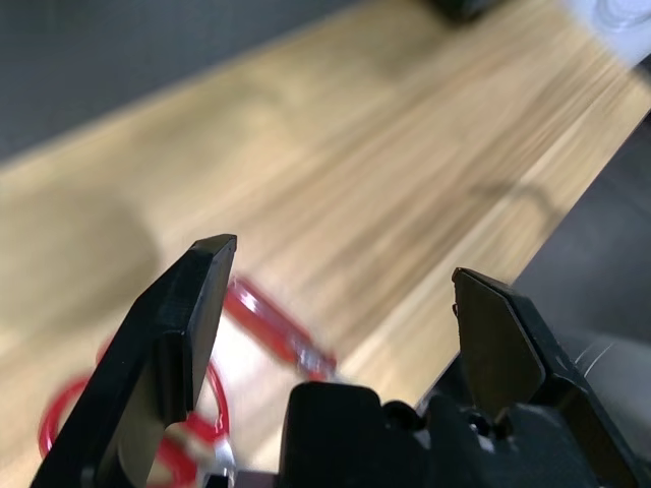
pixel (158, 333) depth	3 inches
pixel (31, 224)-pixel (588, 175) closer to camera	Pixel (31, 224)
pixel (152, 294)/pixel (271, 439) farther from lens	Pixel (271, 439)
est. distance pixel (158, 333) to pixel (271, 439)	7 inches
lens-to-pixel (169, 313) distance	3 inches
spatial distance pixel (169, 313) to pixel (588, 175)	17 inches
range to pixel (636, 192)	53 inches
